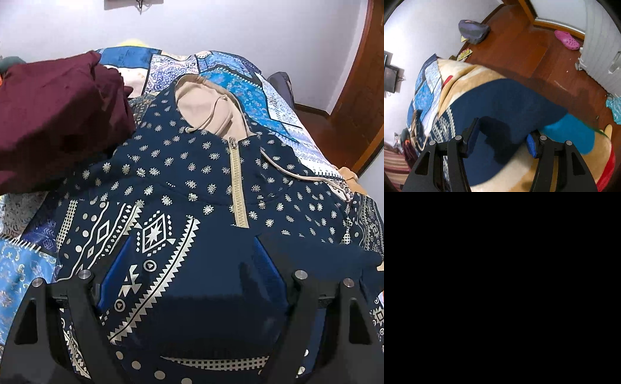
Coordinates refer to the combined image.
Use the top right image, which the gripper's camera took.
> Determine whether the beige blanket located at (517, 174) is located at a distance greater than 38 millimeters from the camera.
Yes.
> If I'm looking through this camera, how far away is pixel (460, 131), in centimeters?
The depth is 13.2 centimeters.
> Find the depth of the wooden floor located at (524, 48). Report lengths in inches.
About 26.9 inches from the camera.
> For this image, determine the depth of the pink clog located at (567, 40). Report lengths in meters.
Somewhere near 0.448 meters.
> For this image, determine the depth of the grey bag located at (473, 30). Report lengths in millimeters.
956 millimeters or so.
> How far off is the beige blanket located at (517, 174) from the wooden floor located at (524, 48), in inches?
Around 32.1 inches.
